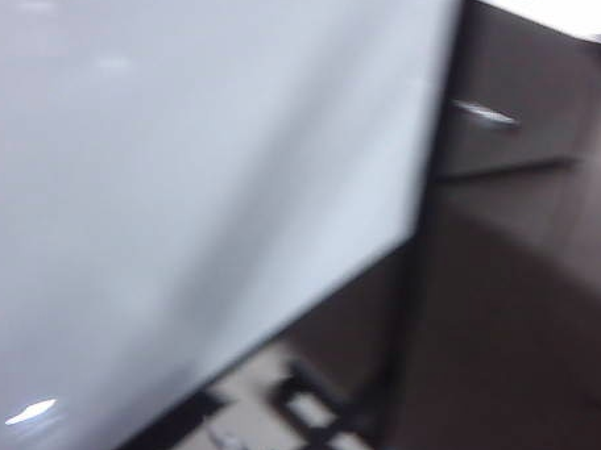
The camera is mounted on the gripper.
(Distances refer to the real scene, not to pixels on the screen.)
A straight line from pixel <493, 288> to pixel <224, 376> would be 116.9 cm long.
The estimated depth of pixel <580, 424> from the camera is 131.9 cm.
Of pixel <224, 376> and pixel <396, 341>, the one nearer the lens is pixel <224, 376>.
